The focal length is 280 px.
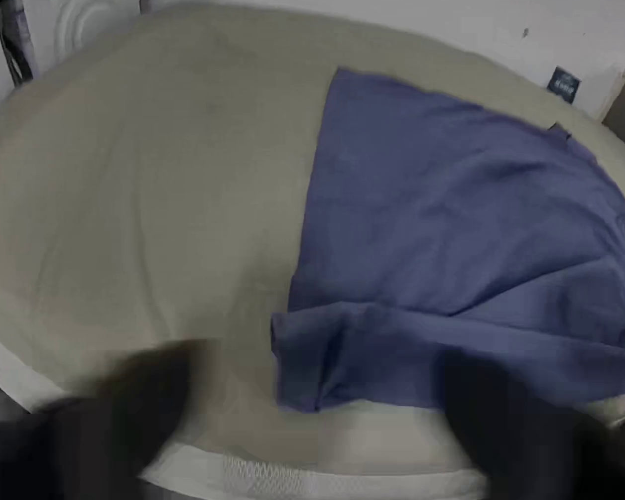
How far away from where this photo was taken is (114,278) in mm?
175

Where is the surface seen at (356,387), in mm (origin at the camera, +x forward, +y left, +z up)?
(151, -25, -81)

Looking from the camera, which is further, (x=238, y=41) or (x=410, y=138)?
(x=238, y=41)

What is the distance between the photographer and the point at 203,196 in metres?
0.221

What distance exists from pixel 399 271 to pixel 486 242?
0.096 m

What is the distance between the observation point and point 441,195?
0.818 ft

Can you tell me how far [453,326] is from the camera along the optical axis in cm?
16.4

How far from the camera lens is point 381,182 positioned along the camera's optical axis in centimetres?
25.1

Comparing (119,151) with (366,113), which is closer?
(119,151)

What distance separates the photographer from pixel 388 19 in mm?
782

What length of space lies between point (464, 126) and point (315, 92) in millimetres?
211

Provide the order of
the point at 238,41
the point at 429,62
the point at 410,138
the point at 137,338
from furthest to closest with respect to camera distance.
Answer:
the point at 429,62, the point at 238,41, the point at 410,138, the point at 137,338

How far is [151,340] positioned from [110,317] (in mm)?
37

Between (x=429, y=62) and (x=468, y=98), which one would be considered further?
(x=429, y=62)

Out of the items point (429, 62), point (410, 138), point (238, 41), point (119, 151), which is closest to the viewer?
point (119, 151)

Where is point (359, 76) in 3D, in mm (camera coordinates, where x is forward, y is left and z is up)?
(371, -71, 264)

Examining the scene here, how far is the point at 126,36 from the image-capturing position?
0.471 meters

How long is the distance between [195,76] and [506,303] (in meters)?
0.463

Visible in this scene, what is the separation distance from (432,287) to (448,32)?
1109mm

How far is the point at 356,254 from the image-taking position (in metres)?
0.209

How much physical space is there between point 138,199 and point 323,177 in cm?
16.7

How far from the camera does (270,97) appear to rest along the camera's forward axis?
1.028ft

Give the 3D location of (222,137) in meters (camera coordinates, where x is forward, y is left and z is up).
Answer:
(0.264, 0.093, 0.114)
